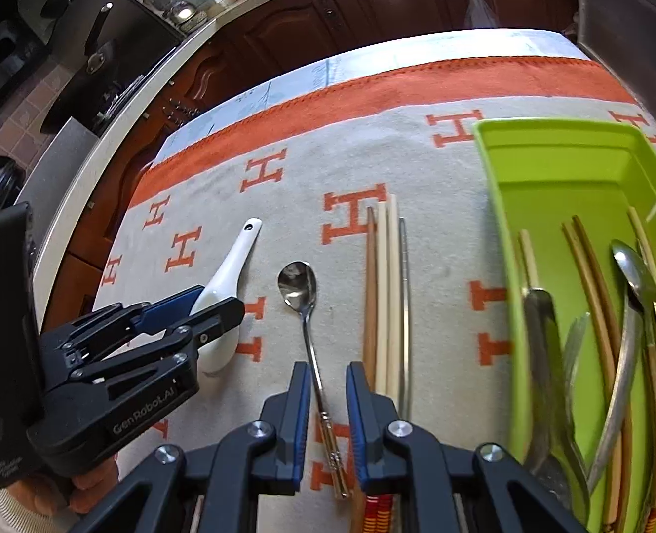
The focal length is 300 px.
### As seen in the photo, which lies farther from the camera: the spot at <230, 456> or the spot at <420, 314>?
The spot at <420, 314>

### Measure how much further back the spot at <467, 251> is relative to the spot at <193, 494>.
Approx. 9.8 cm

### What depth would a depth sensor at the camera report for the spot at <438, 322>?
Approx. 14.7 cm

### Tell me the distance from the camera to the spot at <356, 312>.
Approx. 16.9 cm

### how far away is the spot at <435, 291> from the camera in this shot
Approx. 15.5 cm

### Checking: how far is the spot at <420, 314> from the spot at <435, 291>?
Approx. 1.5 cm

